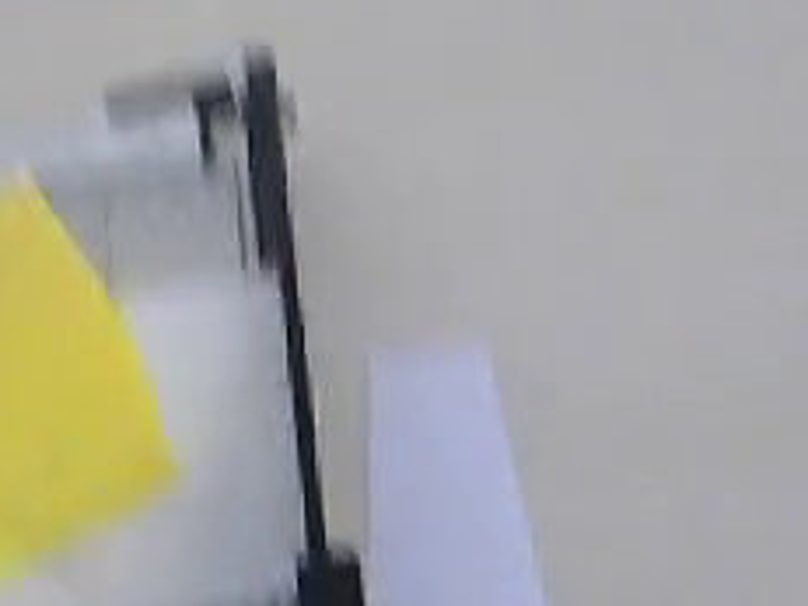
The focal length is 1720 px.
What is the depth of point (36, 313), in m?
0.404
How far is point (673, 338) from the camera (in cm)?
48.4
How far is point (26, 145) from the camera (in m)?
0.529
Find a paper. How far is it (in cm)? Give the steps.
Location: (456, 600)
Opposite edges: (371, 533), (523, 508)
Size in pixels = √((523 - 371)² + (533 - 508)²) = 154 px
Physical size ≈ 4.1 cm
Depth = focal length · physical size / size in pixels = 1720 · 4.1 / 154 = 45.8 cm
